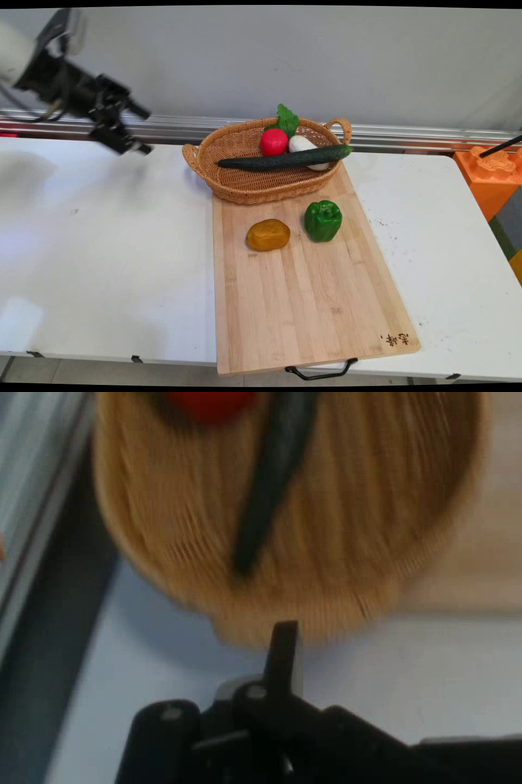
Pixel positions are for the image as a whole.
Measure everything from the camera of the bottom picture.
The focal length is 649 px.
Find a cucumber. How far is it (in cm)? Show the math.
Location: (288, 419)
Edge pixels: (268, 416), (312, 426)
Span in the image = √((312 − 268)² + (426 − 416)²) = 45 px
Actual span ≈ 3.3 cm
Distance from the camera = focal length × actual span / span in the image = 649 × 3.3 / 45 = 47.6 cm
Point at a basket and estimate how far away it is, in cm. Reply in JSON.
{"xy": [407, 482], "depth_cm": 46.3}
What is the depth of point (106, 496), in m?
0.429
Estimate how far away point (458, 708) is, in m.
0.423
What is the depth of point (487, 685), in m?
0.426
